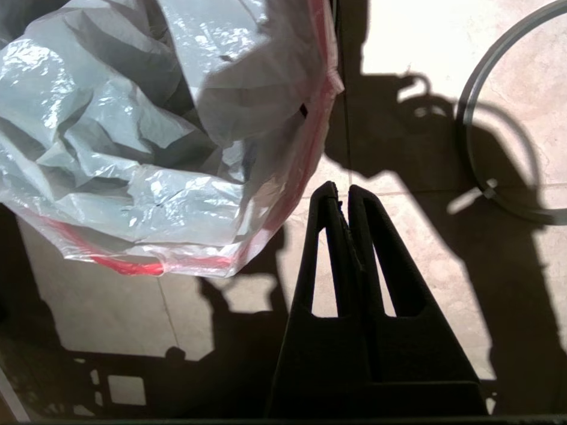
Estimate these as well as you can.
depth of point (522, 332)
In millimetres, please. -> It's roughly 535mm from the lens.
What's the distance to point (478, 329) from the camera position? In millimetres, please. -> Maybe 546mm.
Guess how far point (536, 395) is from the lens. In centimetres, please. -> Its depth is about 57cm.
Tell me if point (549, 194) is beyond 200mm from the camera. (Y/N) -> Y.
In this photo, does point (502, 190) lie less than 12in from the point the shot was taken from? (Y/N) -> N.
